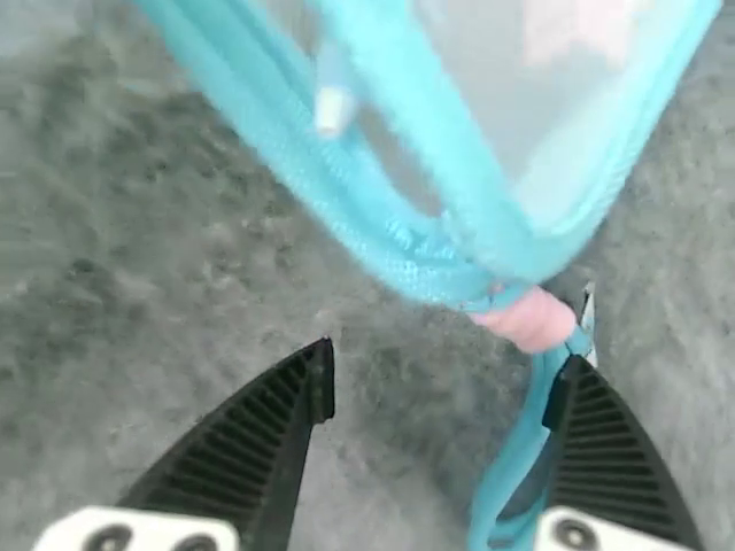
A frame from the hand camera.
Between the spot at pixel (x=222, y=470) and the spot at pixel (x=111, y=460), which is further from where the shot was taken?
Farther: the spot at pixel (x=111, y=460)
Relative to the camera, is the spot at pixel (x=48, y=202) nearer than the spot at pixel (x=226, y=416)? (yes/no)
No
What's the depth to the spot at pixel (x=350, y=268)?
15.2 centimetres or so.
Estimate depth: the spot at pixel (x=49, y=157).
About 13.8 centimetres.
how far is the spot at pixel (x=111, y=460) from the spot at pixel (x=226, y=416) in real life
~6.9 centimetres
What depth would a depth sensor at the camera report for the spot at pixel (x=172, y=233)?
14.4 centimetres from the camera.
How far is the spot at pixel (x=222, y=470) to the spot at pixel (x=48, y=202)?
Around 9.5 centimetres, point to point.
